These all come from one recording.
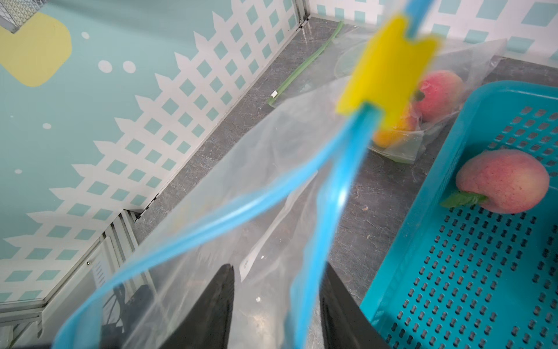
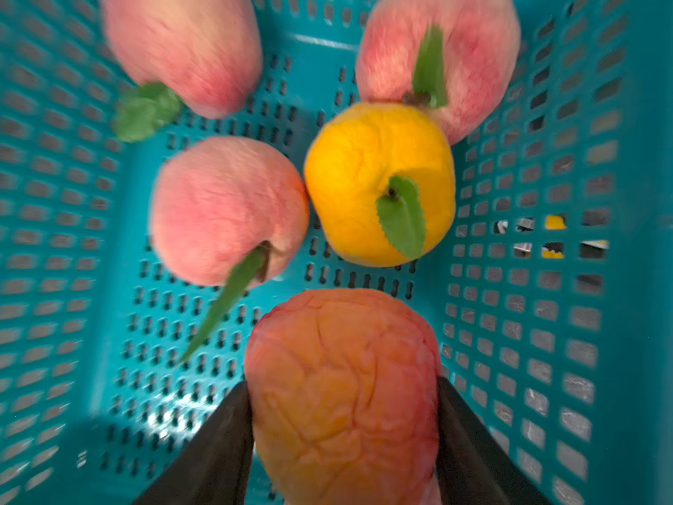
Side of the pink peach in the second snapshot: left.
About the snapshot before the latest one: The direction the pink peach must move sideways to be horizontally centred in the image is left.
